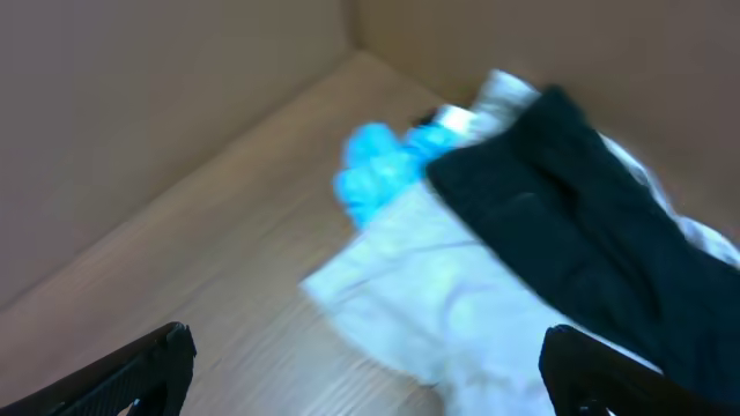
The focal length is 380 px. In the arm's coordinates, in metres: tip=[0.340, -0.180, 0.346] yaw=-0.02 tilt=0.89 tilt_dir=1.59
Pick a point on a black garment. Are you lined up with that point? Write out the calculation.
Black garment: pixel (579, 220)
Going straight down, the gripper lands at: (385, 382)
Offset right in the picture ≈ 0.229 m
Offset up in the picture ≈ 0.169 m
Picture right, in the arm's axes = (cos(yaw), sin(yaw)) = (cos(-0.02), sin(-0.02)) = (1.000, -0.020)
Picture up, in the arm's axes = (-sin(yaw), cos(yaw)) = (0.020, 1.000)
Move = offset right * picture right + offset up * picture up = 0.229 * (1.000, -0.020) + 0.169 * (0.020, 1.000) = (0.232, 0.164) m
New position = tip + move = (0.340, -0.180) + (0.232, 0.164) = (0.572, -0.016) m
Distance to move = sqrt(0.232^2 + 0.164^2) = 0.284 m
Lined up (within 0.02 m)? 0.284 >= 0.02, so no
